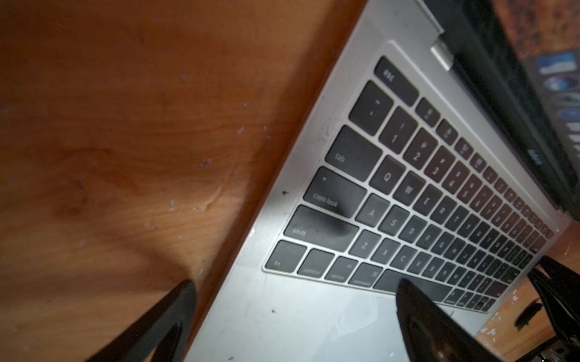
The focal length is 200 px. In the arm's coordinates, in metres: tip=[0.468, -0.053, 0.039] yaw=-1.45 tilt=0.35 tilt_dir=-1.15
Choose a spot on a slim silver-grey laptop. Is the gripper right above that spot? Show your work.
Slim silver-grey laptop: at (405, 192)
Spot straight below the gripper: (285, 270)
Error right in the picture ≈ 0.069 m
Error up in the picture ≈ 0.032 m
Picture right, in the arm's axes = (cos(yaw), sin(yaw)) = (cos(-1.45), sin(-1.45)) = (0.121, -0.993)
Picture up, in the arm's axes = (-sin(yaw), cos(yaw)) = (0.993, 0.121)
Move = error right × picture right + error up × picture up = 0.069 × (0.121, -0.993) + 0.032 × (0.993, 0.121) = (0.040, -0.065) m
New position = tip + move = (0.468, -0.053) + (0.040, -0.065) = (0.508, -0.118) m
Length of the move = √(0.040² + (-0.065)²) = 0.076 m
Lined up (within 0.02 m)? 0.076 ≥ 0.02, so no
